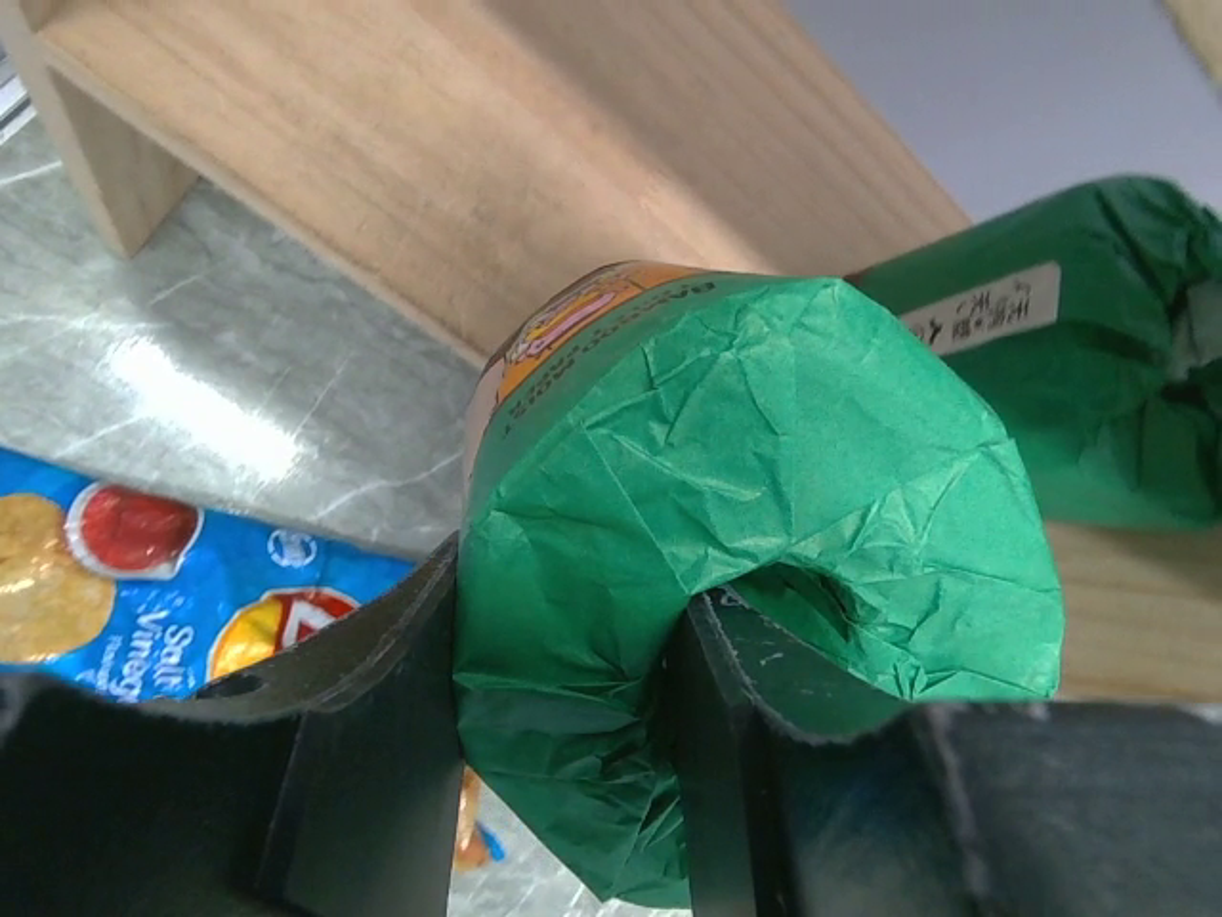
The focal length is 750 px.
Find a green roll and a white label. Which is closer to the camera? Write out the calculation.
Green roll: at (690, 430), depth ≈ 10.8 cm
White label: at (1016, 304), depth ≈ 22.4 cm
Comparison: 10.8 < 22.4
Answer: green roll
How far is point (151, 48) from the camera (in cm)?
20.3
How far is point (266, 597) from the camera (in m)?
0.362
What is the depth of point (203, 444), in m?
0.395
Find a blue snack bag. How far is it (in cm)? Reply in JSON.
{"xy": [138, 597], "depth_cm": 34.3}
